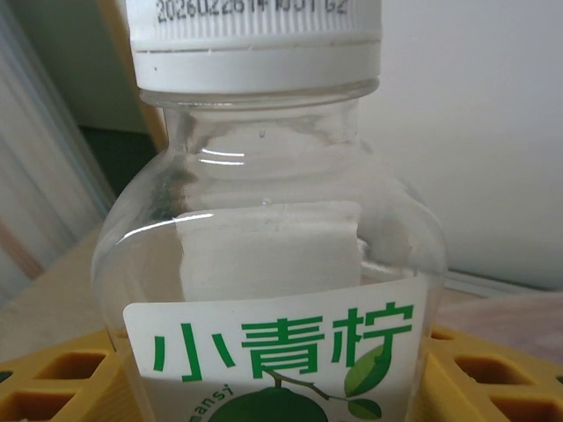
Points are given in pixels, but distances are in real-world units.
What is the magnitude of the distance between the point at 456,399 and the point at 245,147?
55mm

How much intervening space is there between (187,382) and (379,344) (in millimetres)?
35

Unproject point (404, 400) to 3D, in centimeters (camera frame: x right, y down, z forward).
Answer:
(2.4, 3.7, 6.7)

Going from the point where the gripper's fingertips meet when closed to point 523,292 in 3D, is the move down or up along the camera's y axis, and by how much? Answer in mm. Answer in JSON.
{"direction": "down", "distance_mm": 111}

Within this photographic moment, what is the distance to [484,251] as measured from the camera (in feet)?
2.100

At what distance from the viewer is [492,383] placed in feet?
0.201

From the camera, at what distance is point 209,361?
6.0cm

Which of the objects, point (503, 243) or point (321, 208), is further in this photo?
point (503, 243)

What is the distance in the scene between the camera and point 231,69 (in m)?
0.055

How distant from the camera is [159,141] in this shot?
0.848 metres

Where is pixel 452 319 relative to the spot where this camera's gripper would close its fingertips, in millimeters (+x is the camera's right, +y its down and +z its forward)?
(280, 146, 465)

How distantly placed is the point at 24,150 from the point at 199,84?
3.030 feet

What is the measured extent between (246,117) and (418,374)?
58 mm

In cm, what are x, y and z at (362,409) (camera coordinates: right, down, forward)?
(1.6, 3.8, 6.6)

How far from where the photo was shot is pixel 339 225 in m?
0.059

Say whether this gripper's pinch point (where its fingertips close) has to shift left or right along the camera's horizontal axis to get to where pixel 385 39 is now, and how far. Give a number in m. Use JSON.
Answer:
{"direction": "right", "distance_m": 0.151}

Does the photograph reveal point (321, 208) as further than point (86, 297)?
No

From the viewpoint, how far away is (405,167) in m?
0.606

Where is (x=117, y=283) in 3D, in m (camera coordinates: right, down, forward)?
(-0.029, 0.013, 0.061)

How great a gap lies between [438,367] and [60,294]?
2.790 feet

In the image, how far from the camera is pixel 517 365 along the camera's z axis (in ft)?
0.215

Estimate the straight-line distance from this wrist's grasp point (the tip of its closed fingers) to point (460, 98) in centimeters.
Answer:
51.8

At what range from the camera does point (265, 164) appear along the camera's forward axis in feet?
0.207

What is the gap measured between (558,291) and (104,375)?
780mm

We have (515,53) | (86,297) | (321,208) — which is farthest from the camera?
(86,297)

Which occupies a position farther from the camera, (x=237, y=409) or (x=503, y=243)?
(x=503, y=243)

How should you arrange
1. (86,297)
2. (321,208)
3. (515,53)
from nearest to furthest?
(321,208) < (515,53) < (86,297)
